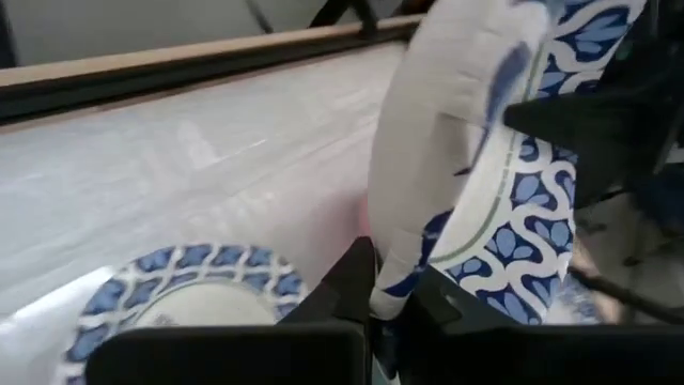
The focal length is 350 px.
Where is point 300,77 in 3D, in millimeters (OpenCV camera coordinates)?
(-57, -154, 448)

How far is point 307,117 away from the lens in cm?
43.0

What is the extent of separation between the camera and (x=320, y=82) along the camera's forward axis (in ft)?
1.53

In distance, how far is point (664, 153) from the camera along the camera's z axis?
0.18m

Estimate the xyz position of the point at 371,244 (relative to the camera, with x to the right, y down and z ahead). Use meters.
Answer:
(0.008, 0.014, 0.101)

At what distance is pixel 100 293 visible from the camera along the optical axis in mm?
247

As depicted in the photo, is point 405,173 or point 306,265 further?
point 306,265

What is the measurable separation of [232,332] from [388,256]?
0.136ft

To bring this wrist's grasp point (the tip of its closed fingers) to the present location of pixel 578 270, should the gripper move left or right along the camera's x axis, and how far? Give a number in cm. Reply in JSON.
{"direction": "right", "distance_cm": 44.5}

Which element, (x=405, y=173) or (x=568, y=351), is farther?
(x=405, y=173)

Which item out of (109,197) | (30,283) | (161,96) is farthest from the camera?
(161,96)

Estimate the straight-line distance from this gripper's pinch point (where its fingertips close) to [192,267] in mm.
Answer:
204

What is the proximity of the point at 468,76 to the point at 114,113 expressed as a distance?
334mm

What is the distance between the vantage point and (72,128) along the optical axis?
10.94 inches

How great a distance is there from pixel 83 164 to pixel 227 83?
0.538 feet

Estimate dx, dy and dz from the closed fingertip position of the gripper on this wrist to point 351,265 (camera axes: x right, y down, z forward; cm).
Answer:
(-0.9, -0.2, -2.5)

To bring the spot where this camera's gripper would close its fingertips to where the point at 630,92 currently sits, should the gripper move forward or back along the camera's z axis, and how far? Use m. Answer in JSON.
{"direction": "forward", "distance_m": 0.071}

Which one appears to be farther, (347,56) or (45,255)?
(347,56)

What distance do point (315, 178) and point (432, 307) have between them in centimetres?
34.6

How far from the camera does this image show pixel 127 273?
10.36 inches

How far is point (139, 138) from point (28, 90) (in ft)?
0.26

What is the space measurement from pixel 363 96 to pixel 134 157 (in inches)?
12.54

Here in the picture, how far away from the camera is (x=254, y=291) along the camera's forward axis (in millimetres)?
299

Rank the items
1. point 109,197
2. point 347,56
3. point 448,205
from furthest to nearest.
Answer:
1. point 347,56
2. point 109,197
3. point 448,205

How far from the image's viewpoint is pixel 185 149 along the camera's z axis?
32.7 cm

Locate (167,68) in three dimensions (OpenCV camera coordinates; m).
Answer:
(-0.172, -0.123, 0.333)

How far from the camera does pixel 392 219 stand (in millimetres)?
70
